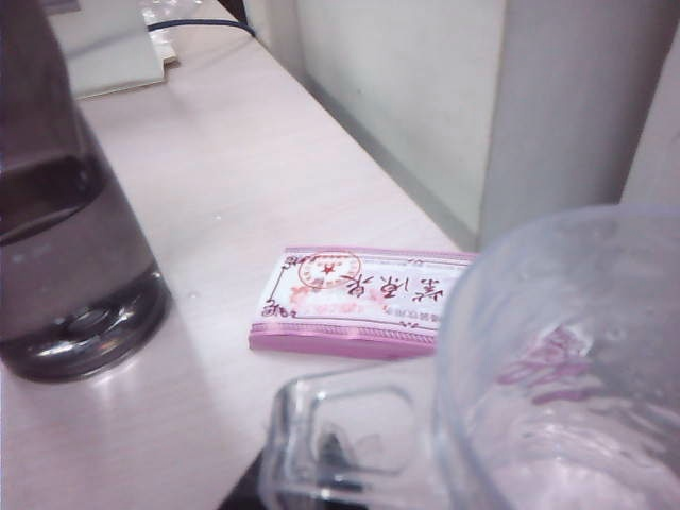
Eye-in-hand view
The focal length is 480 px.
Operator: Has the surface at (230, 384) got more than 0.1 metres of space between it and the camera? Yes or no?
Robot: yes
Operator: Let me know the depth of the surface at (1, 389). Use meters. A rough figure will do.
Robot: 0.20 metres
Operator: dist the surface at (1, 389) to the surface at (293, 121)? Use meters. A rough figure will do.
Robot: 0.26 metres
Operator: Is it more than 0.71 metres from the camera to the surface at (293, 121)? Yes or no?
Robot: no
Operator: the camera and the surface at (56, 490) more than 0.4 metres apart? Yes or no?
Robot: no
